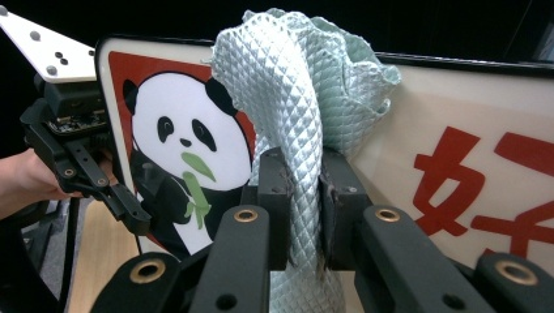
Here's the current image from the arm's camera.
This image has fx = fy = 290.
range pixel (358,132) to the quilted pale-green cloth seen at (294,84): 2.3 centimeters
which farther the quilted pale-green cloth seen at (294,84) or the panda board seen at (170,131): The panda board
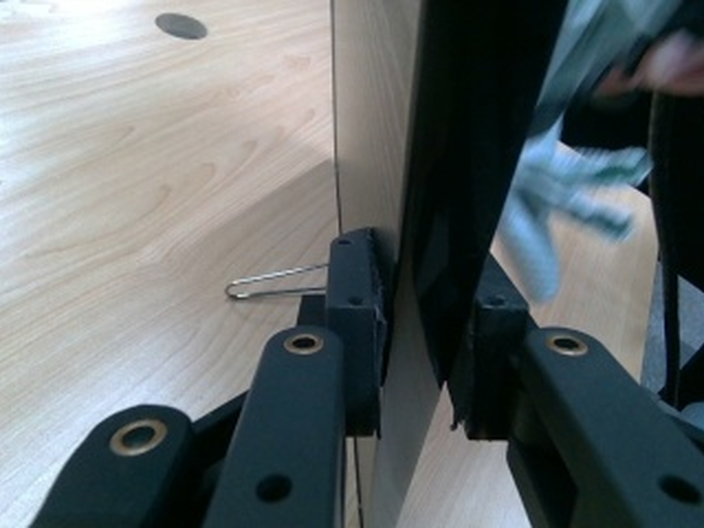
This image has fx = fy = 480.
range the thin panel seen at (463,144) to pixel (302,207): 30.4 centimeters
which farther pixel (69,355) or the thin panel seen at (463,144): Pixel (69,355)
